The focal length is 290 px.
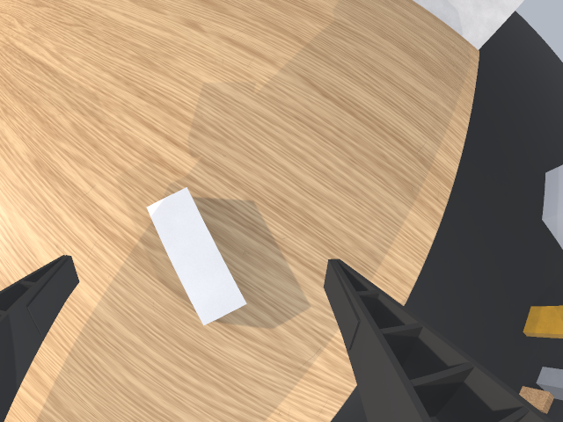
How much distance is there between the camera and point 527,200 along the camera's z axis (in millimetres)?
1374

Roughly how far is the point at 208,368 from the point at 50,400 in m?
0.139

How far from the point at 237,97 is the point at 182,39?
9.2cm

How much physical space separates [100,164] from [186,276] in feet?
0.382

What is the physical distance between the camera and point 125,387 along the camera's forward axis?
6.23 inches

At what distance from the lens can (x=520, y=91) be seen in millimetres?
1672

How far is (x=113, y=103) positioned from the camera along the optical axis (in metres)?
0.207

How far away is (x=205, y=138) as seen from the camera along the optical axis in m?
0.213

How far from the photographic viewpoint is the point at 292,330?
7.53 inches

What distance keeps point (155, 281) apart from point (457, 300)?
134.6cm

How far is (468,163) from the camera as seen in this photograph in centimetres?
131.2

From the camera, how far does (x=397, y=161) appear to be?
24.0 cm

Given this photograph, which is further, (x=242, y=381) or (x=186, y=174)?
(x=186, y=174)

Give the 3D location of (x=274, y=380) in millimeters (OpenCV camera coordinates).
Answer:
(-2, 119, 180)

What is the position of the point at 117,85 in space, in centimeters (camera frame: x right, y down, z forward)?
(-14.3, -11.3, 21.1)

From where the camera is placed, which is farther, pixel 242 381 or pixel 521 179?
pixel 521 179

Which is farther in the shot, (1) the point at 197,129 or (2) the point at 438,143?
(2) the point at 438,143
